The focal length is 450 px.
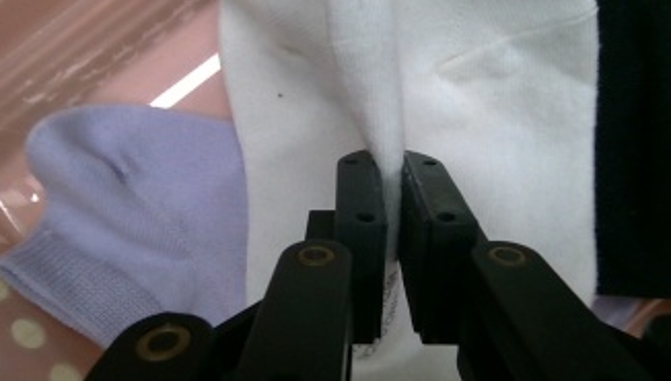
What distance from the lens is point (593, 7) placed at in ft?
0.30

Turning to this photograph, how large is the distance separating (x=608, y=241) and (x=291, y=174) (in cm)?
8.3

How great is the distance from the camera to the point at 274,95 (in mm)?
124

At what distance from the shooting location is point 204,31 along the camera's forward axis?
0.452 feet

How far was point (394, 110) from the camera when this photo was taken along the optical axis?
0.10 m

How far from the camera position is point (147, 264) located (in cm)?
13.3

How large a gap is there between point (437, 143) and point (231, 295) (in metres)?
0.07

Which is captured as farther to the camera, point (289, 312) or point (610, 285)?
point (610, 285)

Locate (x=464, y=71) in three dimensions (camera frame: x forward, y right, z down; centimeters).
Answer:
(10.4, 3.0, -2.8)

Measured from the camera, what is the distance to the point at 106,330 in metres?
0.13

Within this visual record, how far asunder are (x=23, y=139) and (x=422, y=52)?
12.0 cm

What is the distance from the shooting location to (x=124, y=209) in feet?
0.42

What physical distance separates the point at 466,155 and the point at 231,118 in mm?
71

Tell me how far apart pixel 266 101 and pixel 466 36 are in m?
0.06

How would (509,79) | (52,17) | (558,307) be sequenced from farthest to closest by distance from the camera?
(52,17) → (509,79) → (558,307)

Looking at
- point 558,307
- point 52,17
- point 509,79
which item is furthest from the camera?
point 52,17

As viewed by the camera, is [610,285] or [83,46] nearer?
[610,285]

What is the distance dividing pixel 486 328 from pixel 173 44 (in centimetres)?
12.0

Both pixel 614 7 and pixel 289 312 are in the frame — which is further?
pixel 614 7

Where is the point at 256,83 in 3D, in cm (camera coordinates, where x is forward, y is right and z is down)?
(12.9, -2.2, -3.1)

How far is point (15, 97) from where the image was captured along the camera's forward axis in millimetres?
136

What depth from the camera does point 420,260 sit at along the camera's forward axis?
82 mm

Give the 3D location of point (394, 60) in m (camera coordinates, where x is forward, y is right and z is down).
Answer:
(0.100, 0.013, -0.029)
